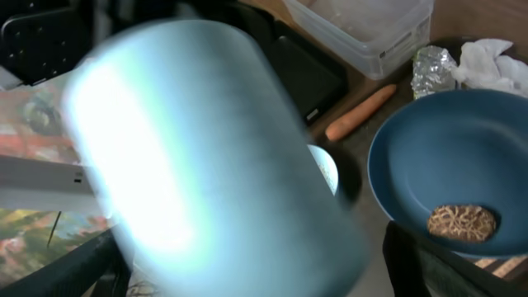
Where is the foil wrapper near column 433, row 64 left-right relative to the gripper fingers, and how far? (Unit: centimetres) right by 25.4 centimetres
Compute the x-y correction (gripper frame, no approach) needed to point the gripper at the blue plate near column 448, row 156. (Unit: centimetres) right by 24.6 centimetres / down by 8.6 centimetres
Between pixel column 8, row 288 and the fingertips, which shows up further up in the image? the fingertips
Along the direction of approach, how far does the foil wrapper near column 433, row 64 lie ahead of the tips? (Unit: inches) 13.5 inches
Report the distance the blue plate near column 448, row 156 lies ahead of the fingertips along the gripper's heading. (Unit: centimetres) 24.5 centimetres
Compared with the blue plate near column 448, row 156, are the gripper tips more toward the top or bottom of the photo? bottom
